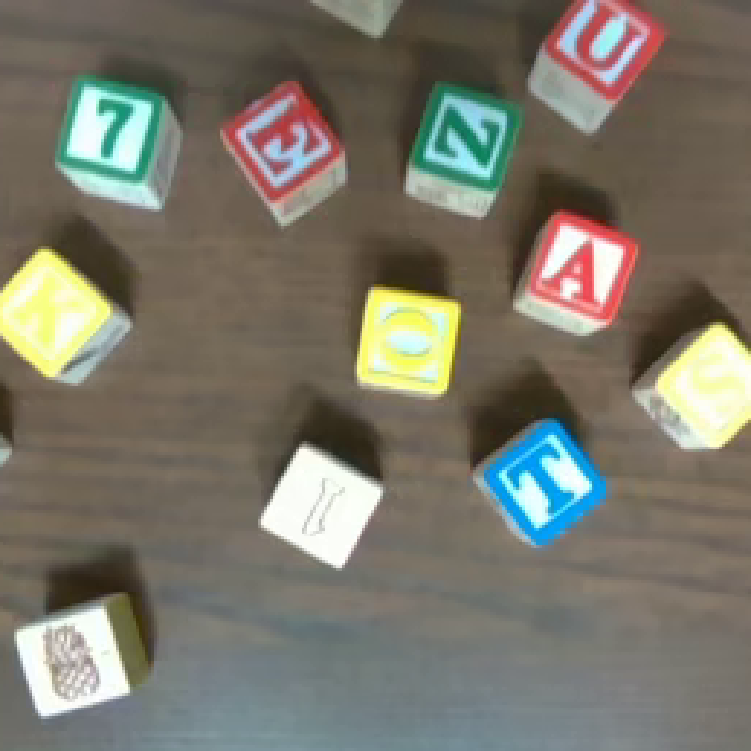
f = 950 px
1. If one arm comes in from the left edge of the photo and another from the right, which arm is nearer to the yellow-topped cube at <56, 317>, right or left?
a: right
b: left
b
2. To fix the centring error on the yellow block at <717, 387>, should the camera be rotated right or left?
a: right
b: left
a
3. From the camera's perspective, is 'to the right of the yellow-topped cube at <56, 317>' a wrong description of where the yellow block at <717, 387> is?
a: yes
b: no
b
